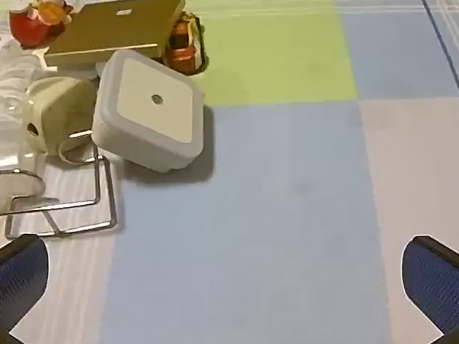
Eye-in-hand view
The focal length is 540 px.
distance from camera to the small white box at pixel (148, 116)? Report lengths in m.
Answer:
It's 0.298 metres away.
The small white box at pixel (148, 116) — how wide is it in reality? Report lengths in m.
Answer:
Roughly 0.065 metres.
